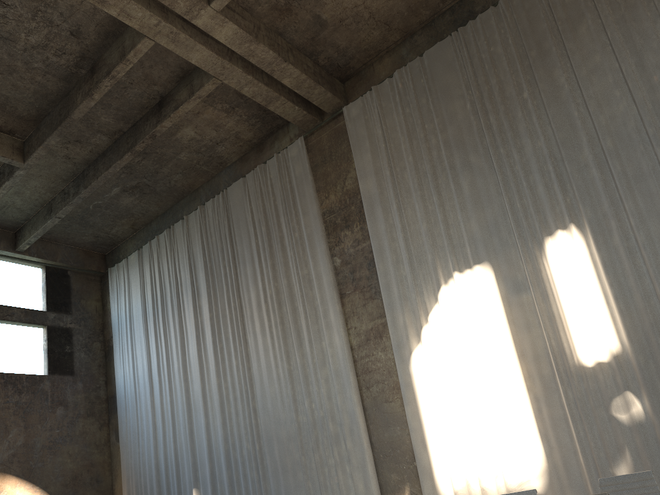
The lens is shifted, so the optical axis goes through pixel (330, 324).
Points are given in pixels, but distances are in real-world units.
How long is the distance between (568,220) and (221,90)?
716cm

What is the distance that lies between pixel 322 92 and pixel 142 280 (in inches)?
284

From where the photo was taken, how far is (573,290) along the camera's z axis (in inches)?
322

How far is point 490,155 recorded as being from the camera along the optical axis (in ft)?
30.6

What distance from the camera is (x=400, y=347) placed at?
988cm

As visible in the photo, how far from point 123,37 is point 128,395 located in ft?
28.8

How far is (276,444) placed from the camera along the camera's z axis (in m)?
11.4

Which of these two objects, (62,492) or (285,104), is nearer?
(285,104)

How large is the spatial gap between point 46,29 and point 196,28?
2.43m

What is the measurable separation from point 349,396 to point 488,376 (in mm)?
2682

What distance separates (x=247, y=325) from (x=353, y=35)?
20.1ft

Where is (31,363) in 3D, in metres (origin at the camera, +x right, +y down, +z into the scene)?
(-20.29, 2.66, 38.56)

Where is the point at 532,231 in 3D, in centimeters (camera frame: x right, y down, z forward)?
(310, -142, 868)

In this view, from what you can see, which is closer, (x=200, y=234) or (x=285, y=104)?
(x=285, y=104)

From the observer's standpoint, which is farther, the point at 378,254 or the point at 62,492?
the point at 62,492

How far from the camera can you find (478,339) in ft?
29.6

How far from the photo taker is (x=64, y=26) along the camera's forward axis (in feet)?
30.6

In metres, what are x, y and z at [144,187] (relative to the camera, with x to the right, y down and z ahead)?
(-4.59, -3.38, 14.04)

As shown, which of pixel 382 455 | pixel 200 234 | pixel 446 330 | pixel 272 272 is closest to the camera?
pixel 446 330

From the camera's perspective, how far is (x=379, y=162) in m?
10.7

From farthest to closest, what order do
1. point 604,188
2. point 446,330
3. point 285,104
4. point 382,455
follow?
point 285,104 → point 382,455 → point 446,330 → point 604,188

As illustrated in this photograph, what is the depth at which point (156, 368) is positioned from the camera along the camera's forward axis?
14249 mm

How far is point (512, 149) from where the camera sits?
9.06 meters
